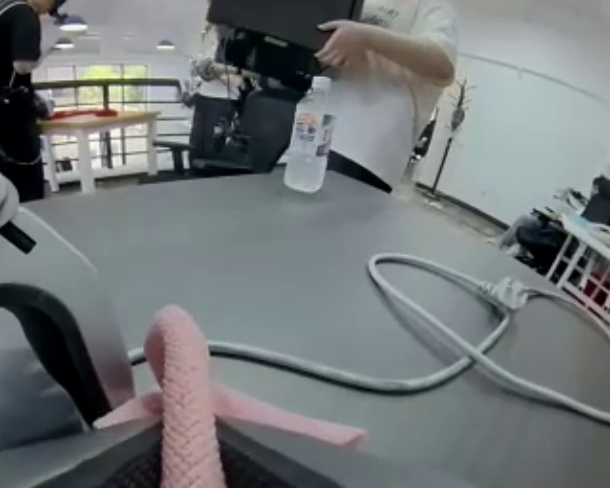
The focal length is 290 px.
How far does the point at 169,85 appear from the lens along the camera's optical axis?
8.749 feet

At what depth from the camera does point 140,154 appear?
3003 mm

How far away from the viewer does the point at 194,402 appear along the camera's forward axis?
8.1cm

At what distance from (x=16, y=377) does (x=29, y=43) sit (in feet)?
5.055

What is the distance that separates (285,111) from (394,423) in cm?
141.2

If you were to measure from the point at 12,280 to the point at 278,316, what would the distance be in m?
0.190

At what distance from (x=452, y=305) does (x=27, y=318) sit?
1.218 feet

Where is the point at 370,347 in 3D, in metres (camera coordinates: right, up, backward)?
(0.054, -0.079, -0.228)

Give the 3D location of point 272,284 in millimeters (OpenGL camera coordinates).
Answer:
(-29, -37, -267)

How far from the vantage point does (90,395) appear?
0.278ft

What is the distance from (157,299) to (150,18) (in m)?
5.774

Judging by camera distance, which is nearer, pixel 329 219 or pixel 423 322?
pixel 423 322

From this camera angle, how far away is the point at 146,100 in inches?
107.49

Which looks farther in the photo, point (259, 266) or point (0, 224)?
point (259, 266)

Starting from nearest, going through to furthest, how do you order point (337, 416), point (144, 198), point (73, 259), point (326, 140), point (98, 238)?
point (73, 259) < point (337, 416) < point (98, 238) < point (144, 198) < point (326, 140)

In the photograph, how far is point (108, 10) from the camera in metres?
3.391

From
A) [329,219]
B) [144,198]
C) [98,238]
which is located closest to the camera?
[98,238]

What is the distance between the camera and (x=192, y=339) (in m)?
0.100

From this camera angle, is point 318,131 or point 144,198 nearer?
point 144,198

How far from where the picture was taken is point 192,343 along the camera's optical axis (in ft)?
0.322

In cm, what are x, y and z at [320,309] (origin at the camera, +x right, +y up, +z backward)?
(1.4, -5.6, -25.4)

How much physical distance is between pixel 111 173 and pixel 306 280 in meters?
3.158

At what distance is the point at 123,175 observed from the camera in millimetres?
2691
